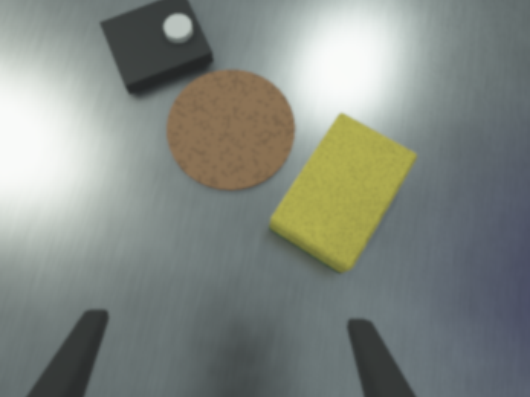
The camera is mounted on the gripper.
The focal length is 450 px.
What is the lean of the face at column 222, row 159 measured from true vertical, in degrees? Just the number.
90
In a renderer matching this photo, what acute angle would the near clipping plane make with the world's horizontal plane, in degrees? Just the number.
14
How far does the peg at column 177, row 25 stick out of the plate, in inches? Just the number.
0.3
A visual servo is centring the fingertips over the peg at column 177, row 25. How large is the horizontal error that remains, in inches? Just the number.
8.4
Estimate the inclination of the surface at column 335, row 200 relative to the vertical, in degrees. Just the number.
90
